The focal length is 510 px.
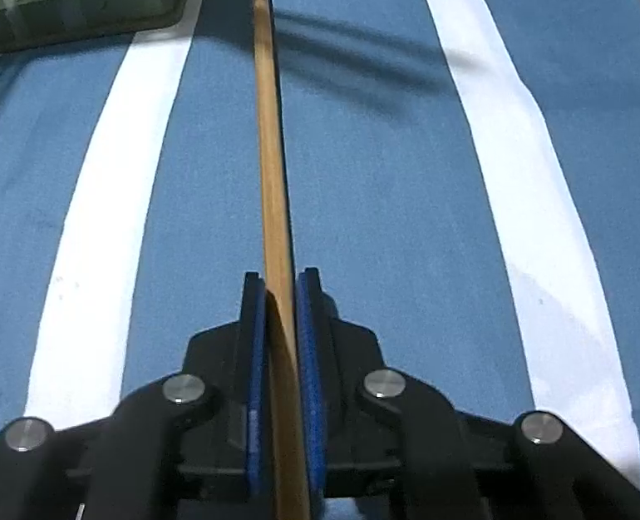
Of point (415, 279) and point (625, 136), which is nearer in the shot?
point (415, 279)

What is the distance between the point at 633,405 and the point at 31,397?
0.531 ft

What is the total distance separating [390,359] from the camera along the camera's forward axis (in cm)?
12.8

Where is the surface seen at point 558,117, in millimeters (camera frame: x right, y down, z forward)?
(88, -48, 166)

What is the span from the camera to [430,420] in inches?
2.92

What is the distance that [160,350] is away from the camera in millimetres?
129

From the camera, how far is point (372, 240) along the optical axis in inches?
5.68

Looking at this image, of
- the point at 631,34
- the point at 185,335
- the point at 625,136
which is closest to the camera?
the point at 185,335

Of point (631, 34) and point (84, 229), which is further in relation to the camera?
point (631, 34)

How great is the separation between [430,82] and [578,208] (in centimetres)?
7.1

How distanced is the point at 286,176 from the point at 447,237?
0.172 feet

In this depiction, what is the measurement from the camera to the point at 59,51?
19.5 centimetres

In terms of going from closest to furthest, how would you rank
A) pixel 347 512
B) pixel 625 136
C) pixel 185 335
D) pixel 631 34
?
pixel 347 512 < pixel 185 335 < pixel 625 136 < pixel 631 34

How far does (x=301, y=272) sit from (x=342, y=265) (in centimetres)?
1.7

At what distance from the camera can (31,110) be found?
0.579ft

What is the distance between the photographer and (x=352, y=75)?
0.179 m

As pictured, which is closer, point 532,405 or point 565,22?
point 532,405

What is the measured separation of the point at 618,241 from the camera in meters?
0.140

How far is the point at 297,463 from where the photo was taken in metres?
0.110

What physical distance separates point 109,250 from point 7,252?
3.8 centimetres

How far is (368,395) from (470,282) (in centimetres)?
6.8

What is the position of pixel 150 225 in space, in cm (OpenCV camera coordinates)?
(-5.1, -0.9, 14.8)

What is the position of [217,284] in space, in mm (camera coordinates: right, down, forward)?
(-28, 7, 138)
